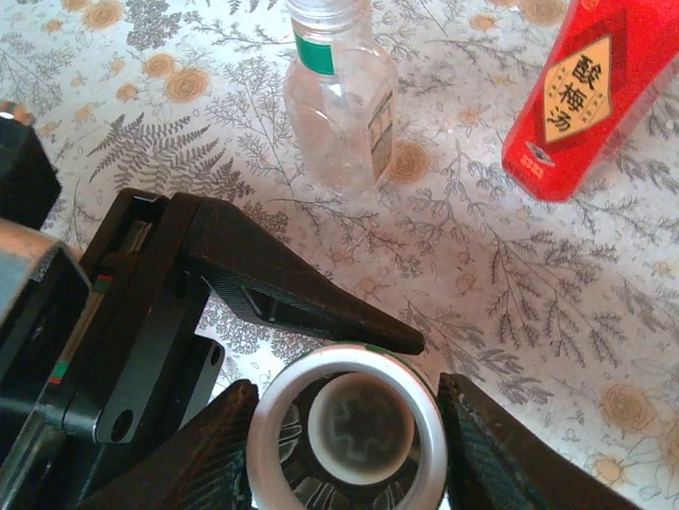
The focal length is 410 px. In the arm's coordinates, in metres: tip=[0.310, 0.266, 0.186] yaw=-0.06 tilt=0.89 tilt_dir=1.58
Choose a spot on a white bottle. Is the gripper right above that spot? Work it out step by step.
White bottle: at (343, 79)
Going straight down, the gripper lands at: (349, 397)
Offset right in the picture ≈ -0.006 m
Offset up in the picture ≈ 0.164 m
Picture right, in the arm's axes = (cos(yaw), sin(yaw)) = (cos(-0.06), sin(-0.06)) = (0.998, -0.060)
Picture up, in the arm's axes = (-sin(yaw), cos(yaw)) = (0.060, 0.998)
Move = offset right × picture right + offset up × picture up = -0.006 × (0.998, -0.060) + 0.164 × (0.060, 0.998) = (0.004, 0.164) m
Goal = tip + move = (0.310, 0.266) + (0.004, 0.164) = (0.314, 0.430) m
Distance to move = √(0.004² + 0.164²) = 0.164 m
Lined up (within 0.02 m)? 0.164 ≥ 0.02, so no
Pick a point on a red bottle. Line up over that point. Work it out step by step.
Red bottle: at (613, 58)
Going straight down, the gripper lands at: (349, 397)
Offset right in the picture ≈ 0.120 m
Offset up in the picture ≈ 0.149 m
Picture right, in the arm's axes = (cos(yaw), sin(yaw)) = (cos(-0.06), sin(-0.06)) = (0.998, -0.060)
Picture up, in the arm's axes = (-sin(yaw), cos(yaw)) = (0.060, 0.998)
Move = offset right × picture right + offset up × picture up = 0.120 × (0.998, -0.060) + 0.149 × (0.060, 0.998) = (0.129, 0.142) m
Goal = tip + move = (0.310, 0.266) + (0.129, 0.142) = (0.439, 0.408) m
Distance to move = √(0.129² + 0.142²) = 0.192 m
Lined up already (within 0.02 m)? 0.192 ≥ 0.02, so no
